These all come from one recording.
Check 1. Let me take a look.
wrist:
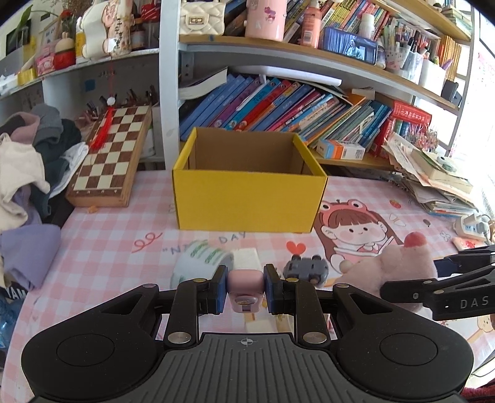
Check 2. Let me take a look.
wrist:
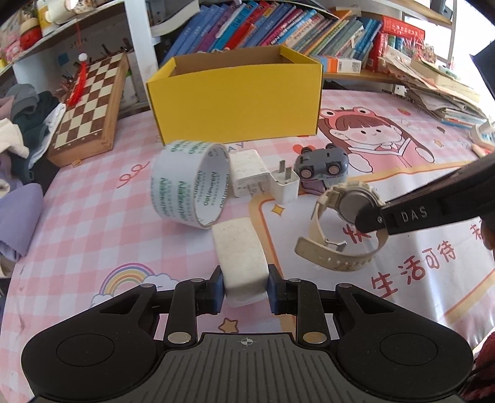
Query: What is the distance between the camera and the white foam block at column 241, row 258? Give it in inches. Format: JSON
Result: {"value_in": 5.4}
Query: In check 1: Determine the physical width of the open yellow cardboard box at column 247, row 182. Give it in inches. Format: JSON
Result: {"value_in": 9.5}
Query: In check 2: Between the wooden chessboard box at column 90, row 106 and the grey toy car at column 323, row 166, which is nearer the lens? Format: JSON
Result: {"value": "grey toy car"}
